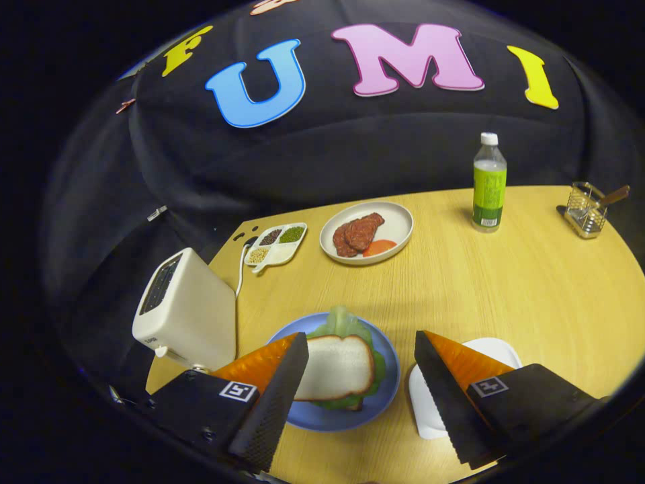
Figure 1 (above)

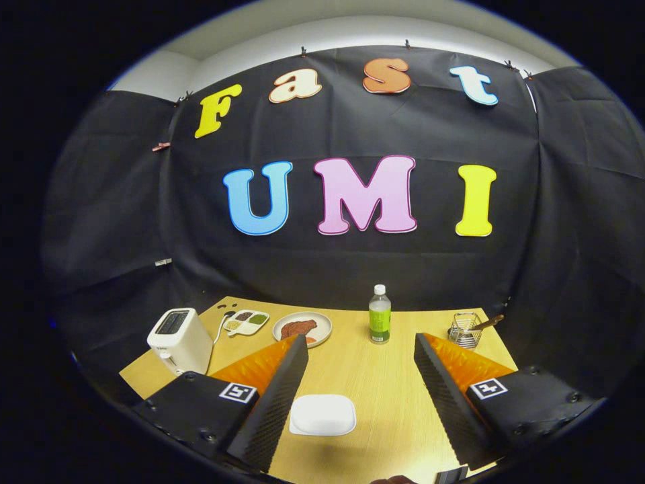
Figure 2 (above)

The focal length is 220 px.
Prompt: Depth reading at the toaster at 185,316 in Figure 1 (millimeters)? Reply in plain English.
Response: The camera is separated from the toaster at 185,316 in Figure 1 by 257 millimetres.

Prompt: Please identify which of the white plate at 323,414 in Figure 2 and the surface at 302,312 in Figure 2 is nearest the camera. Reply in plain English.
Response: Of the white plate at 323,414 in Figure 2 and the surface at 302,312 in Figure 2, the camera is closer to the white plate at 323,414 in Figure 2.

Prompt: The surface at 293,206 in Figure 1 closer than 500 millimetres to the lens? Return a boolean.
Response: false

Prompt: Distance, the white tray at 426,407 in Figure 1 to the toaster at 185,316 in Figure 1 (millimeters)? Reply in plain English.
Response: Between the white tray at 426,407 in Figure 1 and the toaster at 185,316 in Figure 1, the distance is 341 millimetres.

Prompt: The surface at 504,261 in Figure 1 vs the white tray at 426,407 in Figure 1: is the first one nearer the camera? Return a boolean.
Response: false

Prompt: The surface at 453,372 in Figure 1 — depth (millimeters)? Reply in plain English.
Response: The surface at 453,372 in Figure 1 lies at roughly 73 millimetres from the camera.

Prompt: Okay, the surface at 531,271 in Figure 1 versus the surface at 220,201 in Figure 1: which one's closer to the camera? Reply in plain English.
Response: The surface at 531,271 in Figure 1 and the surface at 220,201 in Figure 1 differ in depth, and the closer of them is the surface at 531,271 in Figure 1.

